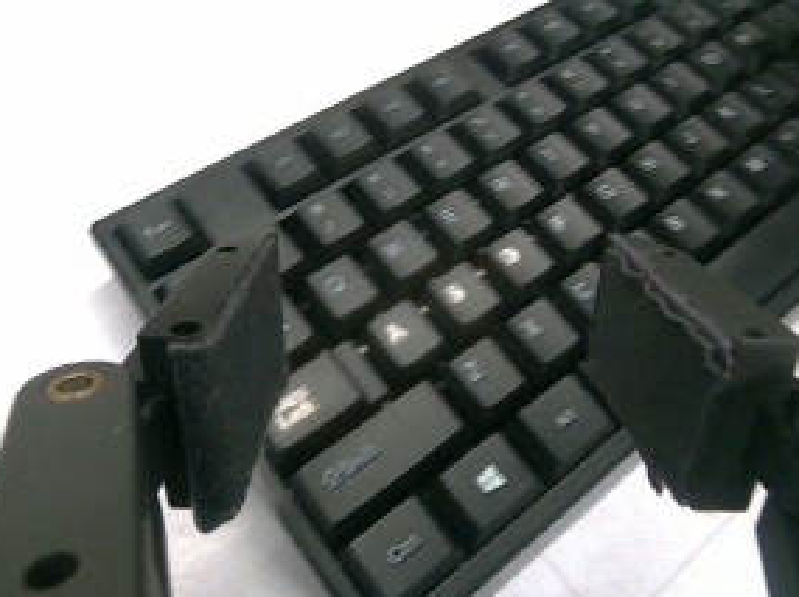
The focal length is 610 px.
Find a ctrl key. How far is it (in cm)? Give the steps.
Position in the image: (399, 559)
Edges: (361, 591), (438, 529)
Span in pixels = sqrt((438 - 361)^2 + (591 - 529)^2) = 99 px
Real span: about 2.0 cm
Distance from the camera = focal length * real span / span in pixels = 610 * 2.0 / 99 = 12.3 cm
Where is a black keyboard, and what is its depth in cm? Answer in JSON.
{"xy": [733, 127], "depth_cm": 18.6}
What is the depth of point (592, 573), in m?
0.142
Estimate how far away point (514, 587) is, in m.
0.140
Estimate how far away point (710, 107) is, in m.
0.189
